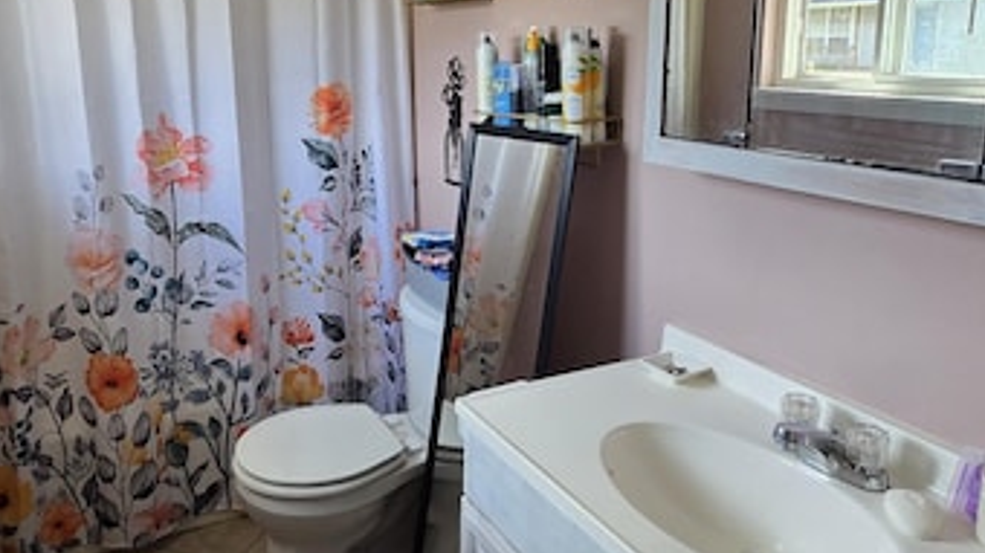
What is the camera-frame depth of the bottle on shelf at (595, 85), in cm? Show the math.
Opposite edges: (595, 29), (594, 142)
True size across the line of sight ≈ 23.2 cm
Size in pixels = √((595 - 594)² + (142 - 29)²) = 113 px
Focal length ≈ 770 px
Depth = focal length · true size / size in pixels = 770 · 23.2 / 113 = 158.1 cm
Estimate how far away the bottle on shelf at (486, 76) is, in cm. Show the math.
Opposite edges: (487, 32), (485, 120)
True size across the line of sight ≈ 21.7 cm
Size in pixels = √((487 - 485)² + (120 - 32)²) = 88 px
Depth = focal length · true size / size in pixels = 770 · 21.7 / 88 = 189.9 cm
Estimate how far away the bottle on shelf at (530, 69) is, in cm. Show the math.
Opposite edges: (532, 28), (532, 112)
True size across the line of sight ≈ 19.1 cm
Size in pixels = 112 - 28 = 84 px
Depth = focal length · true size / size in pixels = 770 · 19.1 / 84 = 175.1 cm
